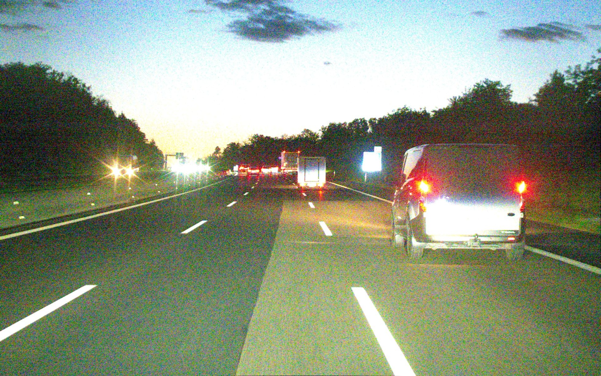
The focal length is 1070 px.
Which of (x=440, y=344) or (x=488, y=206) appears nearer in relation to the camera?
(x=440, y=344)

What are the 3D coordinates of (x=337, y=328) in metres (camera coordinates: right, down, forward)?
(0.39, 1.41, 10.62)

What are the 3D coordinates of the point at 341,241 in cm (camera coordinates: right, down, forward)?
(94, 123, 2322)

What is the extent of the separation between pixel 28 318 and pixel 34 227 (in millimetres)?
16397

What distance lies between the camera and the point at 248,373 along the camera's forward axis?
327 inches

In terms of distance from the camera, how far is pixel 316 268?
16.8 meters

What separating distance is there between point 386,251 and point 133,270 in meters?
5.83

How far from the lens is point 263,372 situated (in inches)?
322

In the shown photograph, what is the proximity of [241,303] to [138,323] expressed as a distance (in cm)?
200

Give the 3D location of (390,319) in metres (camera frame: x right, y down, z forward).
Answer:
(0.96, 1.40, 11.18)

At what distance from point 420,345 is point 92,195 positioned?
3075 cm

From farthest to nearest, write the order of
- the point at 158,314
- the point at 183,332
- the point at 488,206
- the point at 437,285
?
1. the point at 488,206
2. the point at 437,285
3. the point at 158,314
4. the point at 183,332

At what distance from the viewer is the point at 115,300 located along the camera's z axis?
12364 millimetres

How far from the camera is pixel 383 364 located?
28.4ft

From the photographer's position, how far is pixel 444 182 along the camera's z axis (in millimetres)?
16172

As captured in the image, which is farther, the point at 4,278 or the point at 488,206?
the point at 488,206

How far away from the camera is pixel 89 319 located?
1101 centimetres

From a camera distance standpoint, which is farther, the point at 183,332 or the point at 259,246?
the point at 259,246

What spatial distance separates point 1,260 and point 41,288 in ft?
13.4

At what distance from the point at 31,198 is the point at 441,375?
23.7m

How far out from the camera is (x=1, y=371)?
26.4 feet

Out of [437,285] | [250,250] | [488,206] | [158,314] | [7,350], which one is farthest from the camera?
[250,250]

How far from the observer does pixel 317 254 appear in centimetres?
1949
